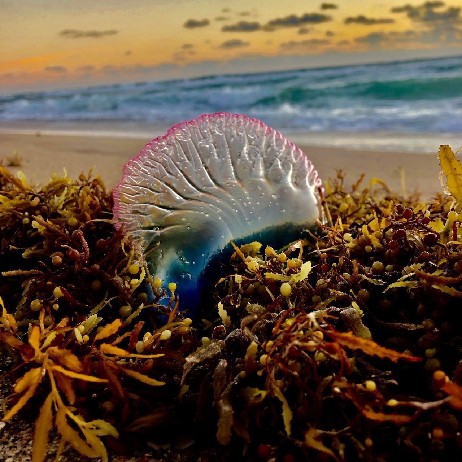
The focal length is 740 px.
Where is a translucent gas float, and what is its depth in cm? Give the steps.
Location: (213, 197)
Opposite edges: (124, 231), (307, 158)
Apparent size = sqrt((307 - 124)**2 + (231 - 158)**2) = 197 px
Actual size ~ 11.0 cm
Depth = focal length * actual size / apparent size = 740 * 11.0 / 197 = 41.3 cm
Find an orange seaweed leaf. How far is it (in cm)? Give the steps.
Location: (367, 346)
Opposite edges: (324, 332), (420, 360)
Apparent size = sqrt((420 - 324)**2 + (360 - 332)**2) = 100 px
Actual size ~ 4.0 cm
Depth = focal length * actual size / apparent size = 740 * 4.0 / 100 = 29.6 cm
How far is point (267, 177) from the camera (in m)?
0.425
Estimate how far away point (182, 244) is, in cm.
39.6
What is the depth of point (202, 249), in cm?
39.6
